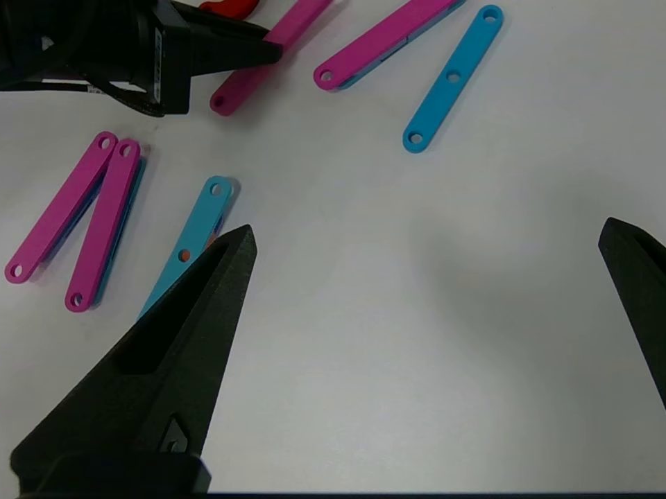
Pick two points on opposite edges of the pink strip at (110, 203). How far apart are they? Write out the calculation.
Actual size ≈ 12.7 cm
Edge pixels: (76, 311), (131, 141)
Size in the image = √((131 − 76)² + (311 − 141)²) = 179 px
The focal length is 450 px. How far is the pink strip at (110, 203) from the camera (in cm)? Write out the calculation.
Depth = focal length × actual size ÷ size in the image = 450 × 12.7 ÷ 179 = 31.9 cm
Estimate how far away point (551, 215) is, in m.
0.284
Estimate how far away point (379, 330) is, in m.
0.286
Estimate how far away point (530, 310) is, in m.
0.274
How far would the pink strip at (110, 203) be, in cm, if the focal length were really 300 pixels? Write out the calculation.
Depth = focal length × actual size ÷ size in the image = 300 × 12.7 ÷ 179 = 21.3 cm
